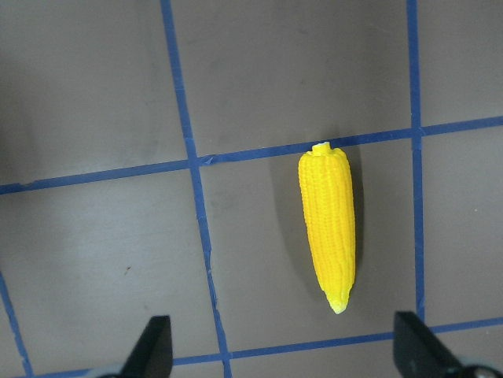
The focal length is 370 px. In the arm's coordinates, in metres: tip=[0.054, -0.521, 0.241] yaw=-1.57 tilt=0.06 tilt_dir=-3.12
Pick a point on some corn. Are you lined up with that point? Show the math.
Corn: pixel (329, 229)
Where the gripper would land: (265, 206)
Error right in the image ~ 0.062 m
Error up in the image ~ -0.015 m
Image right, in the arm's axes = (cos(yaw), sin(yaw)) = (cos(-1.57), sin(-1.57)) = (0.001, -1.000)
Image up, in the arm's axes = (-sin(yaw), cos(yaw)) = (1.000, 0.001)
Move = error right * image right + error up * image up = 0.062 * (0.001, -1.000) + (-0.015) * (1.000, 0.001) = (-0.015, -0.062) m
New position = tip + move = (0.054, -0.521) + (-0.015, -0.062) = (0.039, -0.583) m
Distance to move = sqrt((-0.015)**2 + (-0.062)**2) = 0.064 m
Lined up (within 0.02 m)? 0.064 >= 0.02, so no
